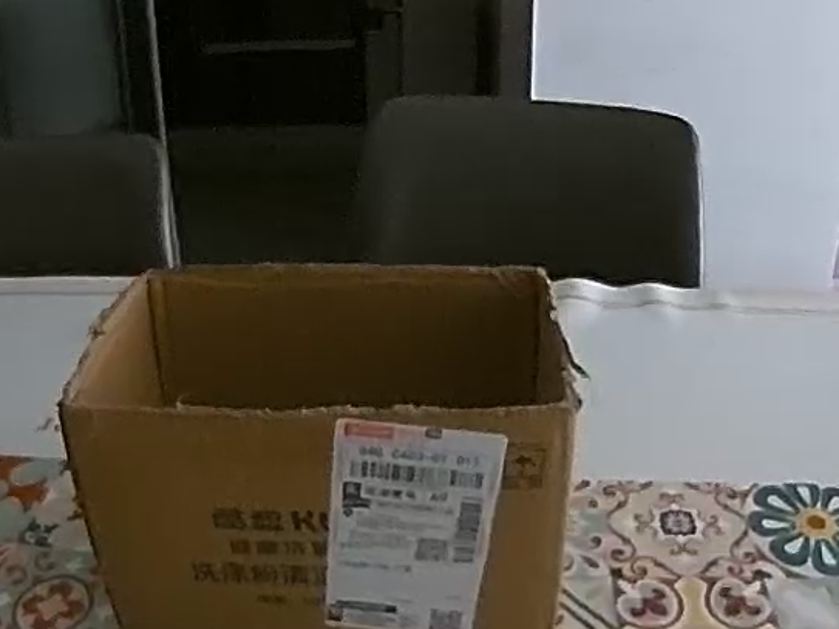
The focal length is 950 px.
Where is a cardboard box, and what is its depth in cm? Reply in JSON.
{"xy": [249, 363], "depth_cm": 55.5}
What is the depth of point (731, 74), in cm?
154.5
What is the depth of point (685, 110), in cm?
158.6
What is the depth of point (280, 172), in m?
3.259
